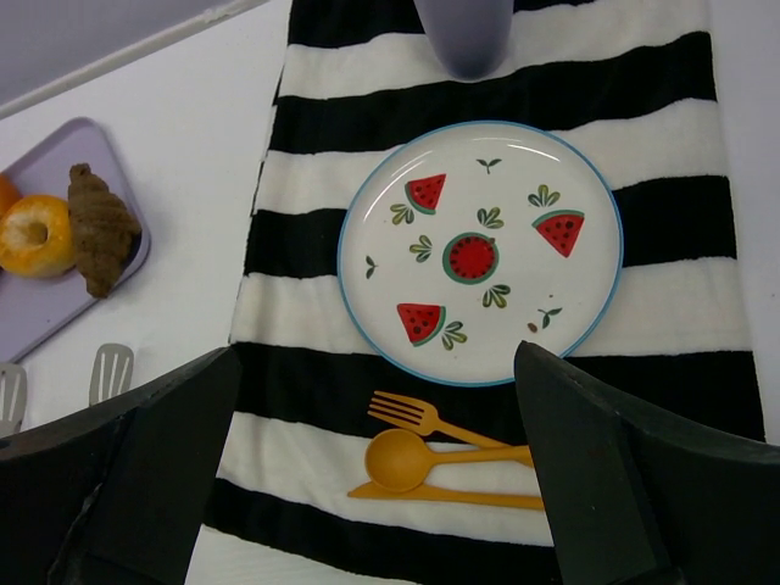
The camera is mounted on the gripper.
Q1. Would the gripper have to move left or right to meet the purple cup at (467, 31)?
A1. Right.

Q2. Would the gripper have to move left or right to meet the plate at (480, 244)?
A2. Right.

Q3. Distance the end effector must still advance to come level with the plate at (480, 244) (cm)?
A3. Around 17.9 centimeters.

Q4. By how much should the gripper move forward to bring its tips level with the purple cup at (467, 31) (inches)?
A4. Around 11.5 inches.

